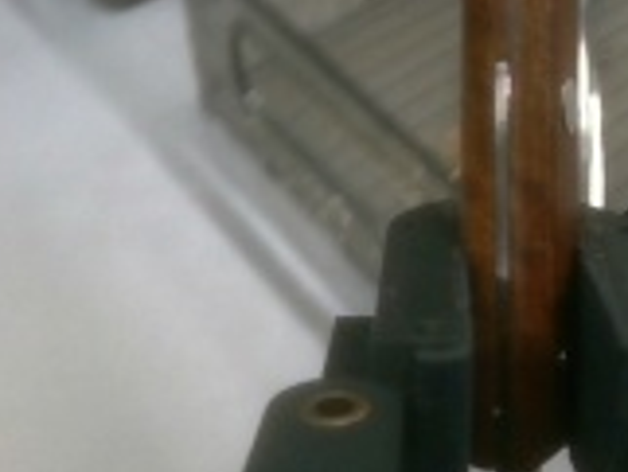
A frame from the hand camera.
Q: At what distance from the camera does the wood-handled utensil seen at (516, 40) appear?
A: The depth is 0.084 metres.
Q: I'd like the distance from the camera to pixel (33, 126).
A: The camera is 0.293 metres from pixel (33, 126).
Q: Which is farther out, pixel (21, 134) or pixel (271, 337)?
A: pixel (21, 134)
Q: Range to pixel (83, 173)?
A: Close to 0.282 metres.
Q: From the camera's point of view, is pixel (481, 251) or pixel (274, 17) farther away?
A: That's pixel (274, 17).
